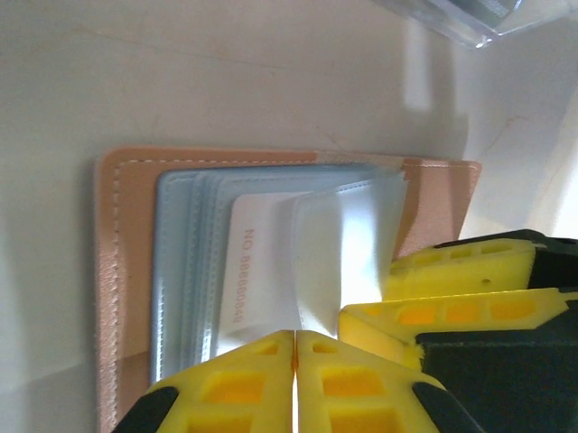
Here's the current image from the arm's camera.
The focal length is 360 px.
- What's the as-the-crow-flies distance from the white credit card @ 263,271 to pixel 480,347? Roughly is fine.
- It's about 5cm.
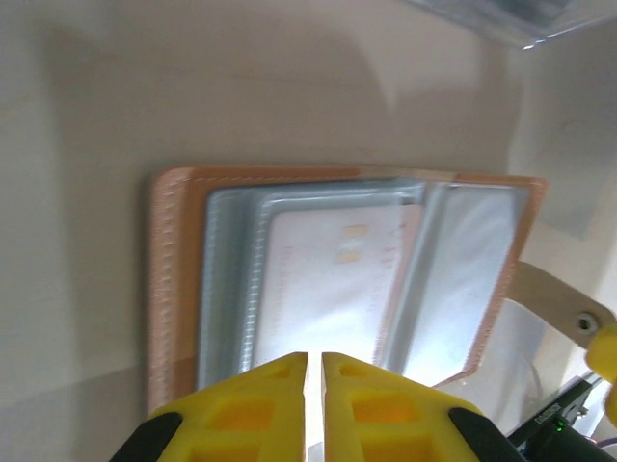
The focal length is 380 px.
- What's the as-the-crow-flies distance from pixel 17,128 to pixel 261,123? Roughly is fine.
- It's about 5cm.
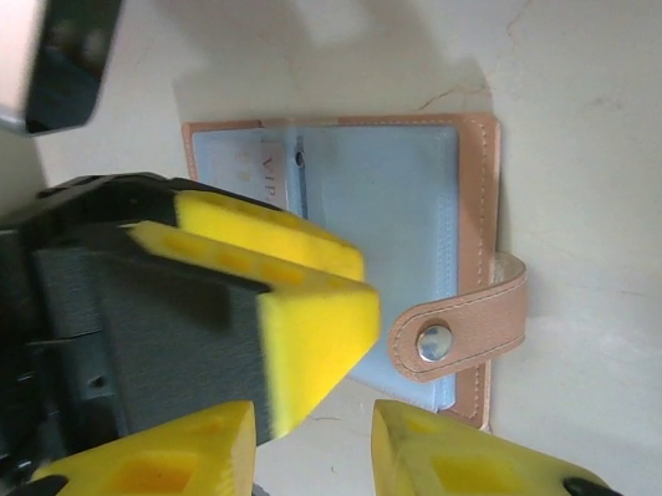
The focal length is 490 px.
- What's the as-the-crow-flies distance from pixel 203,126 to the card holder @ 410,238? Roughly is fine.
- It's about 13cm.
